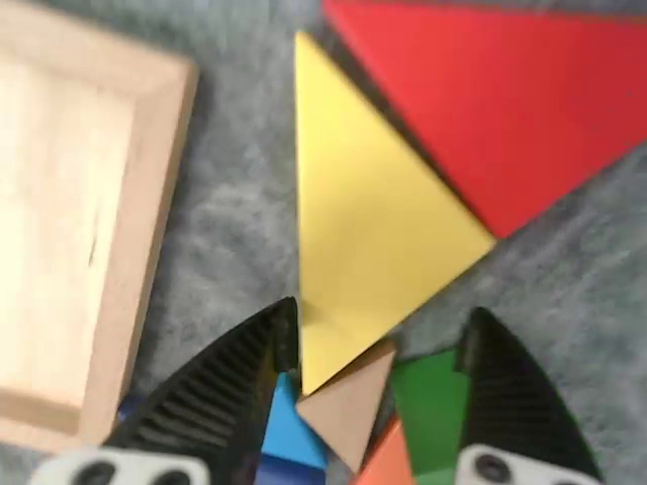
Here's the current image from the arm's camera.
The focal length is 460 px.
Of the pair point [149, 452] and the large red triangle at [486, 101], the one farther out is the large red triangle at [486, 101].
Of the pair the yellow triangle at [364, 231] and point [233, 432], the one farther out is the yellow triangle at [364, 231].
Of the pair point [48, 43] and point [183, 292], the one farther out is point [183, 292].
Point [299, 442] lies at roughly 14 centimetres from the camera.
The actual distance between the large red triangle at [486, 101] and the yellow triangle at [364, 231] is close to 4 centimetres.
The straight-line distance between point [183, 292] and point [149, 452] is 6 centimetres.
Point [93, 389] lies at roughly 13 centimetres from the camera.
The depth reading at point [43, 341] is 13 centimetres.
